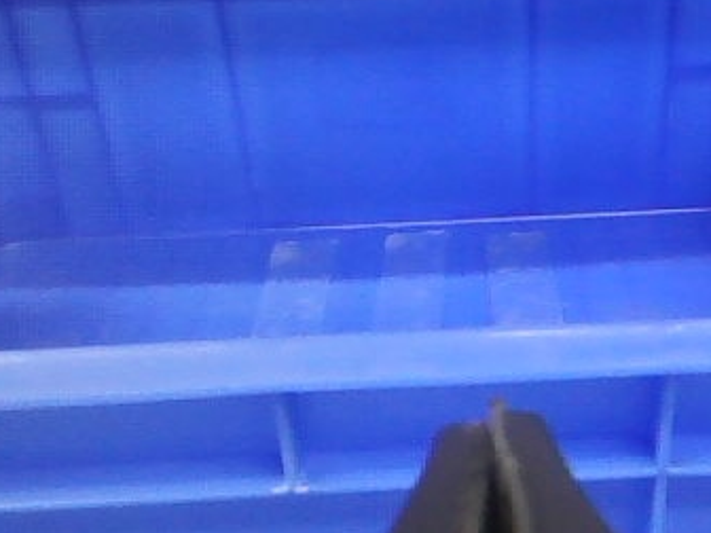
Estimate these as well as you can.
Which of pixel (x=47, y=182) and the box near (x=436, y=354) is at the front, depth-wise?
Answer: I'd say the box near (x=436, y=354).
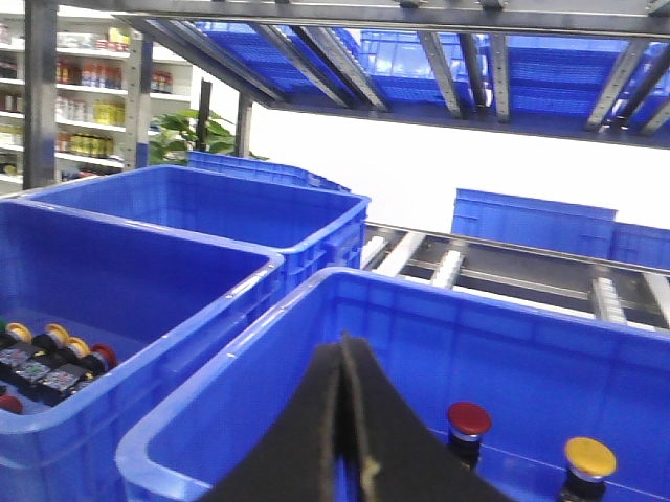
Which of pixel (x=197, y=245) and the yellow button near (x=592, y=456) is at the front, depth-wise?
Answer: I'd say the yellow button near (x=592, y=456).
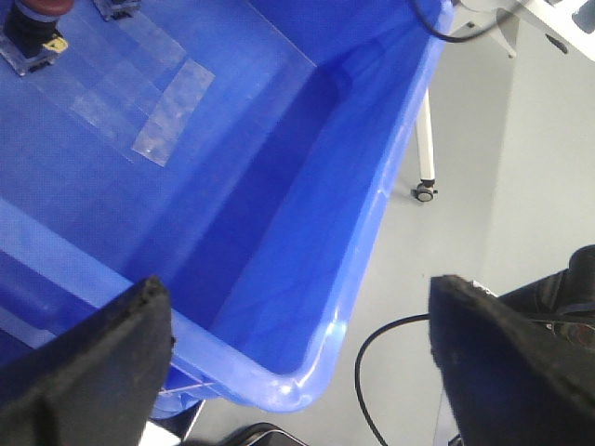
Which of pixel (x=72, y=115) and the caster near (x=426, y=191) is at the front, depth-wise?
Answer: I'd say pixel (x=72, y=115).
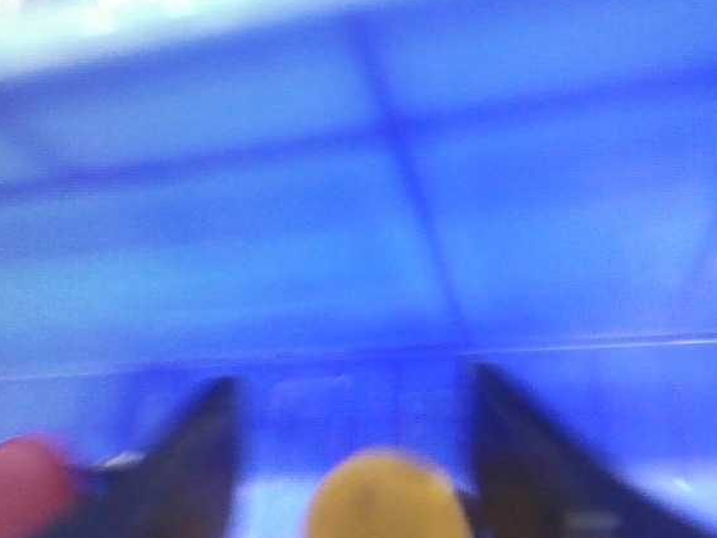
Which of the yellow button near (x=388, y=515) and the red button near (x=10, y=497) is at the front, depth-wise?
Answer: I'd say the yellow button.
